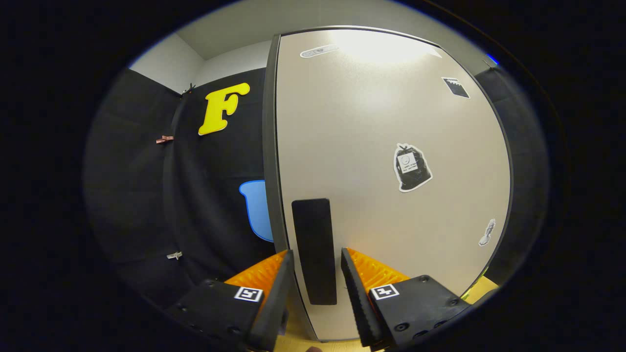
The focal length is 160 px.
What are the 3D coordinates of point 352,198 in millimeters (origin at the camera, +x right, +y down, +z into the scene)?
(31, 16, 138)

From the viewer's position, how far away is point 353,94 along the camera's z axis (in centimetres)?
13.7

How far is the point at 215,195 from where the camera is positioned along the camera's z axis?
23.97 inches

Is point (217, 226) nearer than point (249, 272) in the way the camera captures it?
No

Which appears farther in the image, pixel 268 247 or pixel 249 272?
pixel 268 247

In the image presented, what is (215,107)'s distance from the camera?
1.950ft

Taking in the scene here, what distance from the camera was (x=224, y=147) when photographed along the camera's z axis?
609mm

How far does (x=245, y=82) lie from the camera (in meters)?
0.597

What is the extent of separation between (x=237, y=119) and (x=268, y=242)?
2.081 feet

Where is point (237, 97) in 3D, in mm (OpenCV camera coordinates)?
(-379, -466, 598)

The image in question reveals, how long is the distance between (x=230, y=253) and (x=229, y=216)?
8.36 inches

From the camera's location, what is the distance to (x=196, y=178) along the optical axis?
0.593 metres

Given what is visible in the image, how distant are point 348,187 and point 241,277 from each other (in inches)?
4.68

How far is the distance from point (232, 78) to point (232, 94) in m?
0.152

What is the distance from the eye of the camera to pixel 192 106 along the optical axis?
0.589m

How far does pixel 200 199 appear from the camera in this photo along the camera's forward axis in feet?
1.929

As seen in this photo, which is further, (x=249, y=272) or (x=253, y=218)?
(x=253, y=218)
